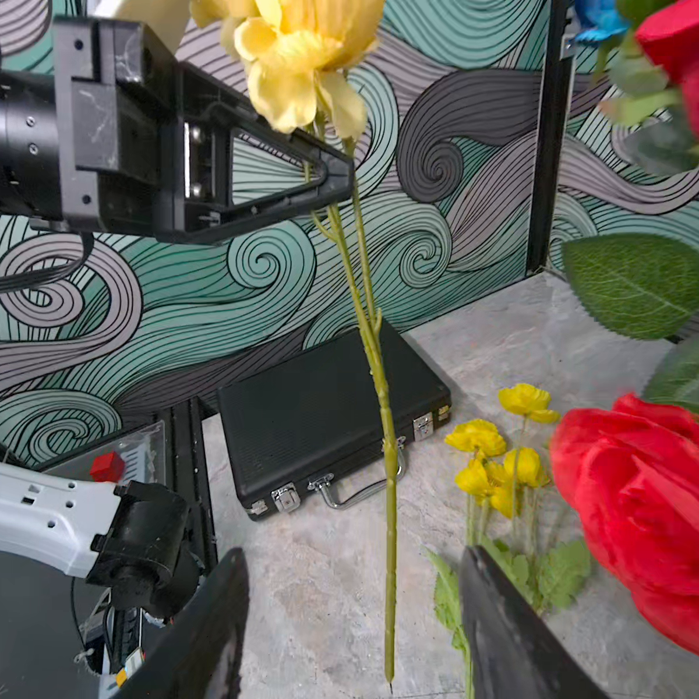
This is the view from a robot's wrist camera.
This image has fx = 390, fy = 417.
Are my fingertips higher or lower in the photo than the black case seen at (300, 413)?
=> Lower.
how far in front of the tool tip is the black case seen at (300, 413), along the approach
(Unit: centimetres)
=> 37.9 cm.
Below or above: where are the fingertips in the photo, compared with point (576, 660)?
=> Above.
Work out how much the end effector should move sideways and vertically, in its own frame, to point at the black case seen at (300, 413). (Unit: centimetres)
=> Left by 6.8 cm, down by 22.9 cm.
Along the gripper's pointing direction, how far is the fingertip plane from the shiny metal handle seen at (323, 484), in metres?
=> 0.304 m.
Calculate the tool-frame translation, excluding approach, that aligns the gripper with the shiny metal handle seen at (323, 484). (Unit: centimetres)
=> Left by 3.2 cm, down by 27.5 cm.
